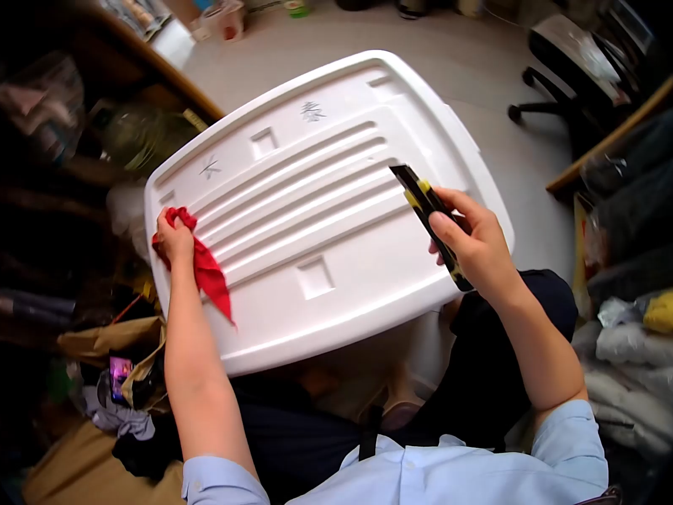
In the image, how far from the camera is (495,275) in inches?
7.86

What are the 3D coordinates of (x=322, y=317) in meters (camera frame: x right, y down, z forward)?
(-0.022, 0.103, 0.404)

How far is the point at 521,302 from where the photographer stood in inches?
7.85

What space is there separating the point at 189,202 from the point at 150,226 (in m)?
0.116

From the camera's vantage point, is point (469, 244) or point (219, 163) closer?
point (469, 244)

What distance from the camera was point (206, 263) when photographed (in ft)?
1.440

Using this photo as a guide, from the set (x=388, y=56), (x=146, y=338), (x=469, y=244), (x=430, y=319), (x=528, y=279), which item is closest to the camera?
(x=469, y=244)

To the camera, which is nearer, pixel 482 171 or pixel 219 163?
pixel 482 171

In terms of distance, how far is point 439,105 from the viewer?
1.257 feet

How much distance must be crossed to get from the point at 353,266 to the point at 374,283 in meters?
0.043

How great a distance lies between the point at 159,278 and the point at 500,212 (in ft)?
2.149

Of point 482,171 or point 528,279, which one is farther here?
point 482,171

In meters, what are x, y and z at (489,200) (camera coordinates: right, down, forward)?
(0.242, -0.083, 0.350)

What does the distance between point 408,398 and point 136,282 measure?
1057 millimetres

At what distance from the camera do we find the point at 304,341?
14.64 inches

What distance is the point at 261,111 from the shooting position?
1.509ft

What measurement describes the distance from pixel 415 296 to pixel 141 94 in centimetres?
90.8

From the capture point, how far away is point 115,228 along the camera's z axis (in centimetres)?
65.1

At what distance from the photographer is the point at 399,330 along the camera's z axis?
817 millimetres

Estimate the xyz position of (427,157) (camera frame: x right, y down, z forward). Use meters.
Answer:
(0.153, -0.158, 0.389)

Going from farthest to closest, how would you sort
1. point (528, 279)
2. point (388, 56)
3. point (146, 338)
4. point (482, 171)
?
point (146, 338) > point (388, 56) > point (482, 171) > point (528, 279)

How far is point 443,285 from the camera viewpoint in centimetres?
35.6

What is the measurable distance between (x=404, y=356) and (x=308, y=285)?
0.517 metres
